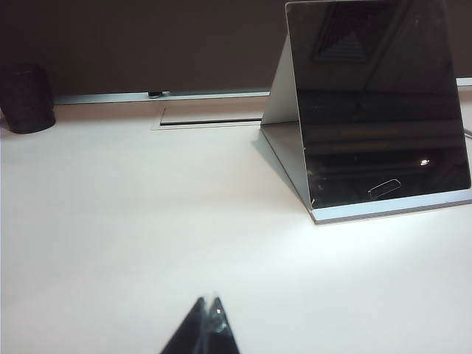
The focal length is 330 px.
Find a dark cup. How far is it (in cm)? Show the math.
Location: (27, 99)
Endpoints: (21, 64), (31, 133)
Size in the image = √((31 - 21)² + (133 - 64)²) = 70 px
Actual size ≈ 10.8 cm
Depth = focal length · actual size / size in the image = 330 · 10.8 / 70 = 50.9 cm
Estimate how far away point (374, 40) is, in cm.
37.1
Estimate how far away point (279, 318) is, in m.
0.247
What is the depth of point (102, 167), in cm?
44.5
